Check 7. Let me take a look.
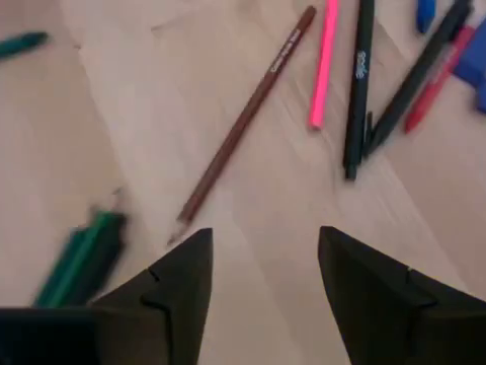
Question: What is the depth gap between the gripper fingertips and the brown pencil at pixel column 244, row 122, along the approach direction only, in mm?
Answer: Looks like 95 millimeters.

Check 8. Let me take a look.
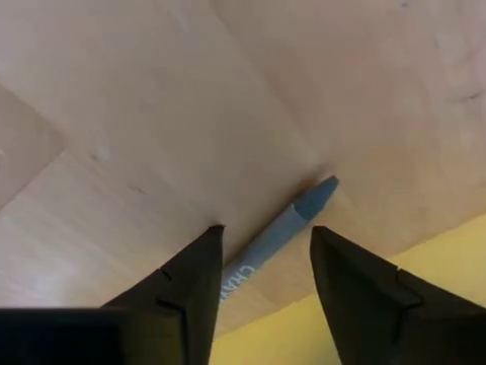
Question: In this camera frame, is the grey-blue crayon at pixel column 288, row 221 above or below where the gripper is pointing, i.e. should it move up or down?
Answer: Looks like up.

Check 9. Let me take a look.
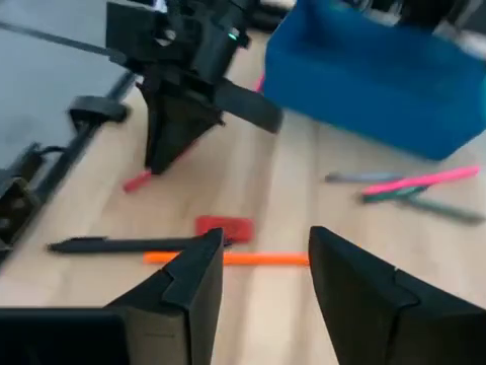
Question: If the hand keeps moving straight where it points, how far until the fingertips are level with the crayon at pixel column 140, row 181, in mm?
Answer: 191 millimeters.

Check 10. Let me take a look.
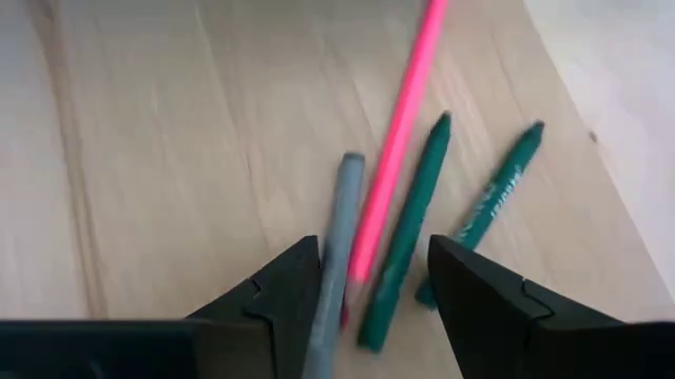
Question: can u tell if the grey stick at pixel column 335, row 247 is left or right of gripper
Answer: My answer: left.

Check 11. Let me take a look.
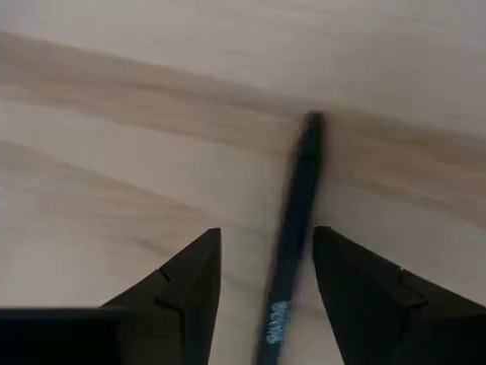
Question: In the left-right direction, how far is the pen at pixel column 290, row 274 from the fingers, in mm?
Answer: 9 millimeters to the right, approximately.

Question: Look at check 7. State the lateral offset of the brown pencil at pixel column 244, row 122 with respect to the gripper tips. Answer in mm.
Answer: Estimate: 5 millimeters to the left.

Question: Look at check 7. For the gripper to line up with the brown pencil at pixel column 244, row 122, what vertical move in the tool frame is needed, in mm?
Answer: Jog 23 millimeters up.

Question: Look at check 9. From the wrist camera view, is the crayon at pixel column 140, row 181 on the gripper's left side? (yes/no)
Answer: Yes.

